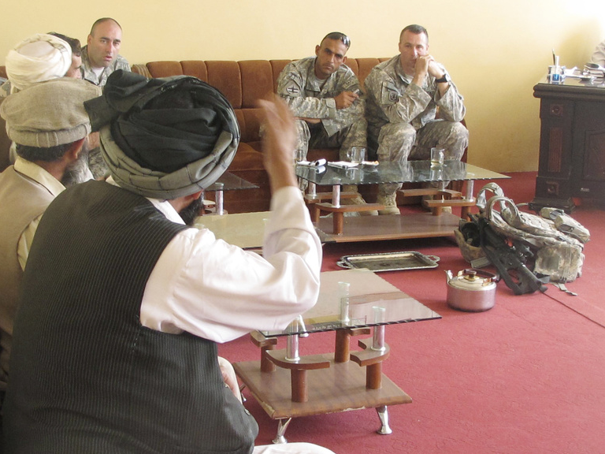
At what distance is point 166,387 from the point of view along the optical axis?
1170mm

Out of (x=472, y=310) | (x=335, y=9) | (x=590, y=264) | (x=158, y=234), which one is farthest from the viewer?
(x=335, y=9)

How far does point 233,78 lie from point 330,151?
93 centimetres

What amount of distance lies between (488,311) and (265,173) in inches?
80.1

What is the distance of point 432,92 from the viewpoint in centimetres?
512

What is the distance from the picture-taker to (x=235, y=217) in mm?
3811

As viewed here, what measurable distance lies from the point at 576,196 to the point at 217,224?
110 inches

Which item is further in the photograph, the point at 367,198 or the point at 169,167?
the point at 367,198

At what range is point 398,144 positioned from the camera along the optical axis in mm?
4985

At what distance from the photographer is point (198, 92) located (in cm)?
127

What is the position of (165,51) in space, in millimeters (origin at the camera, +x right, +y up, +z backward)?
(-1017, 1297, -5564)

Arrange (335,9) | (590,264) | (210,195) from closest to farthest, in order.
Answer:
(590,264) < (210,195) < (335,9)

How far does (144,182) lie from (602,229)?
13.8ft

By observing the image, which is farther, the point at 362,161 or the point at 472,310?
the point at 362,161

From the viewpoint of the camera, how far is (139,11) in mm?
5435

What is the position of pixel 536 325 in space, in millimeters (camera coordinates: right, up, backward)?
(1014, -426, -3270)

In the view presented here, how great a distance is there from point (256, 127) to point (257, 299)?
4448mm

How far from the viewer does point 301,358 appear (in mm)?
2357

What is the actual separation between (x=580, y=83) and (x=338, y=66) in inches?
64.9

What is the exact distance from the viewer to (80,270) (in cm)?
116

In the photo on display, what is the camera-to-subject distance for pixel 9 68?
2.82m

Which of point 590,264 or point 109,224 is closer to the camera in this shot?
point 109,224

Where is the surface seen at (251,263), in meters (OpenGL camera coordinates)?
(-0.08, -0.06, -1.18)
